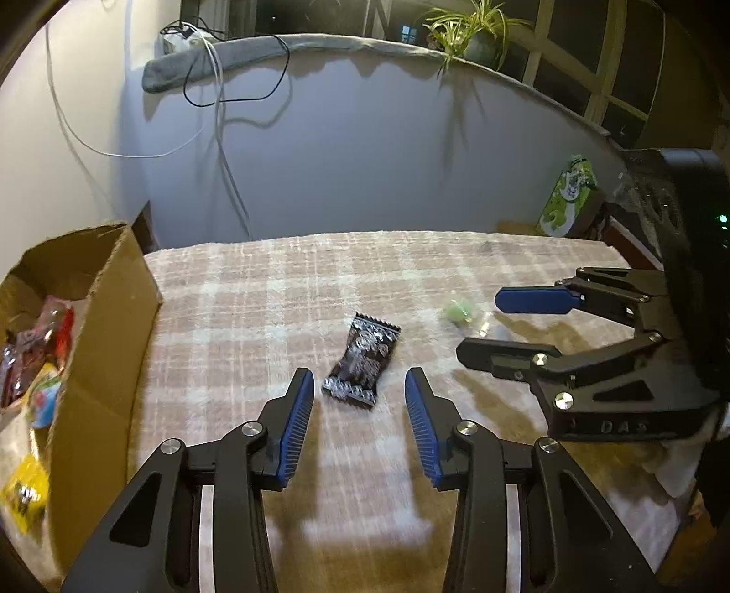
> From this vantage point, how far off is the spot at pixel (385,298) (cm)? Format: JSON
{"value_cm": 19.1}
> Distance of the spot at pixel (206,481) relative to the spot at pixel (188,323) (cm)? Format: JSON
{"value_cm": 12.3}
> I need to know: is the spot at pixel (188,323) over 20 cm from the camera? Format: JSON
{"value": false}
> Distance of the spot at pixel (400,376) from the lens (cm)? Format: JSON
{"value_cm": 15.5}
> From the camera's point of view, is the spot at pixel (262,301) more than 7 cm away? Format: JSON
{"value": true}
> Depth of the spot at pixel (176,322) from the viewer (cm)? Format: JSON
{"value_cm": 15.6}
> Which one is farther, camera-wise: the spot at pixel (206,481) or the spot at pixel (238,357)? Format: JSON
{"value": "spot at pixel (238,357)"}
